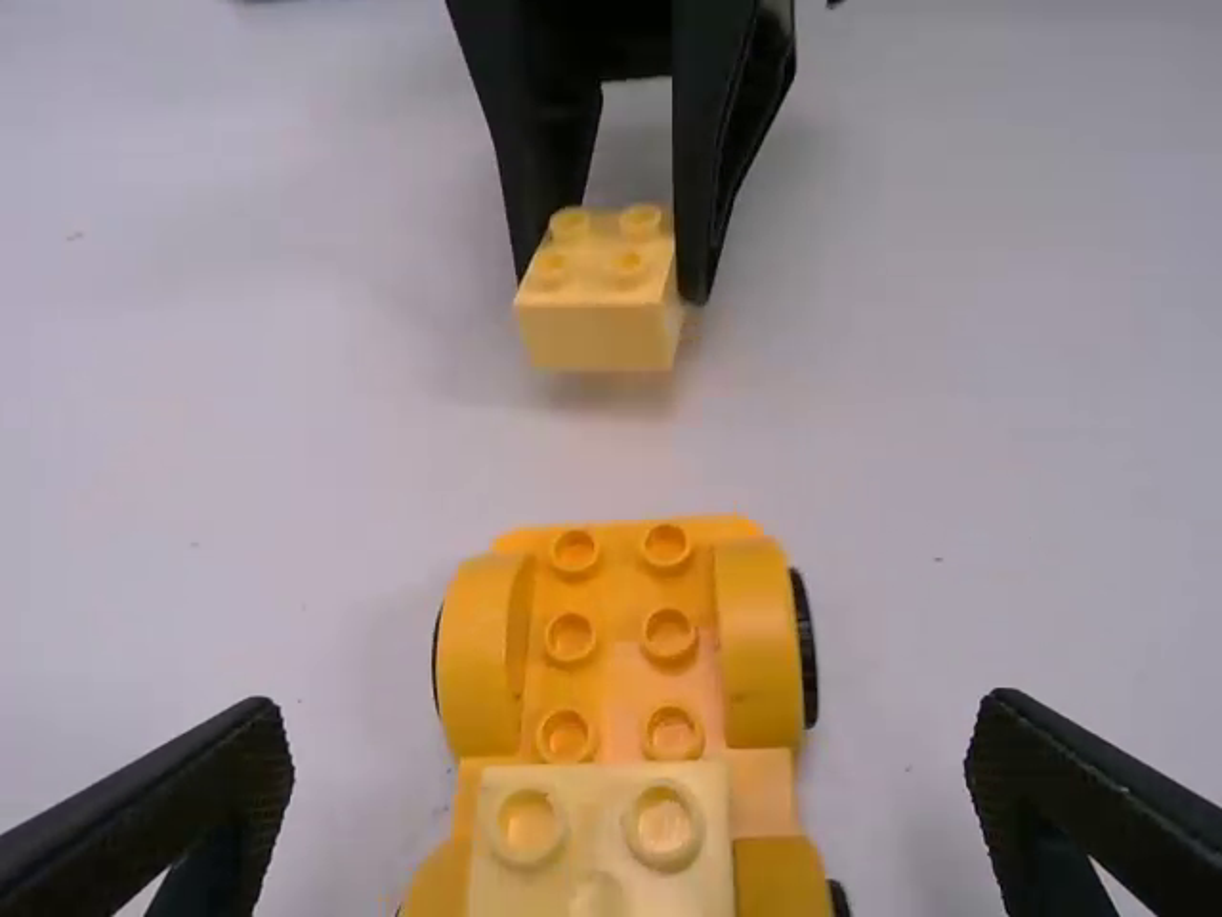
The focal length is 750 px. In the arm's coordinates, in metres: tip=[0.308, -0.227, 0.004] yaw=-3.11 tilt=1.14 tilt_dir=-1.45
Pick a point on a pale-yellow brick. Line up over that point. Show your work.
Pale-yellow brick: at (598, 858)
Where the gripper would land: (637, 746)
Error right in the picture ≈ -0.005 m
Error up in the picture ≈ -0.013 m
Picture right, in the arm's axes = (cos(yaw), sin(yaw)) = (cos(-3.11), sin(-3.11)) = (-1.000, -0.032)
Picture up, in the arm's axes = (-sin(yaw), cos(yaw)) = (0.032, -1.000)
Move = error right × picture right + error up × picture up = -0.005 × (-1.000, -0.032) + (-0.013) × (0.032, -1.000) = (0.005, 0.013) m
Target = tip + move = (0.308, -0.227) + (0.005, 0.013) = (0.313, -0.214) m
Distance to move = √(0.005² + 0.013²) = 0.014 m
Lined up before the move (within 0.02 m)? 0.014 < 0.02, so yes
